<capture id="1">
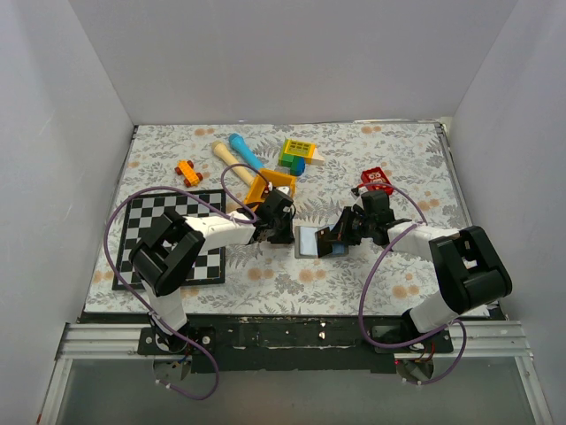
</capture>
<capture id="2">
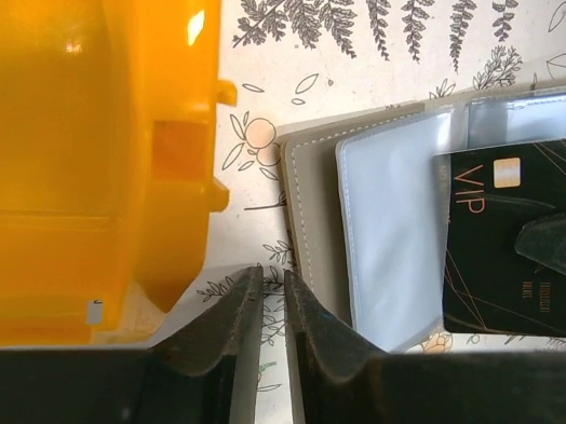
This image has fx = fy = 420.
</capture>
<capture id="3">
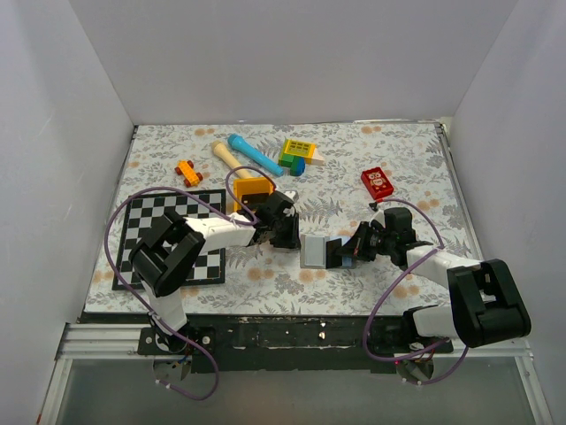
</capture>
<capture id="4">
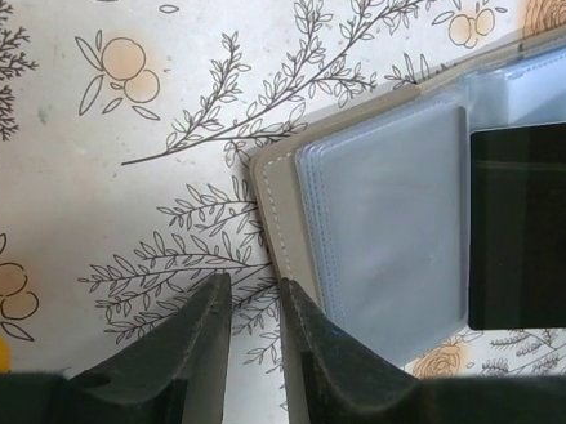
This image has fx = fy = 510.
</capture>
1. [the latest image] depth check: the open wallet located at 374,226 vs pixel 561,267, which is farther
pixel 561,267
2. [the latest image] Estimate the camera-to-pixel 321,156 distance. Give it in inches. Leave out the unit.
5.6
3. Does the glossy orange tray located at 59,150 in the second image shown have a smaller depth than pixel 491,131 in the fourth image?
yep
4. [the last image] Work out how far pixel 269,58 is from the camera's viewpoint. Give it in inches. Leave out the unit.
5.3
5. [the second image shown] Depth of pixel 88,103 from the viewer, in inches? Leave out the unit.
4.4
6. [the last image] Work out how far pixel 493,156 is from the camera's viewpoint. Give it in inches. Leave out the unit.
6.6
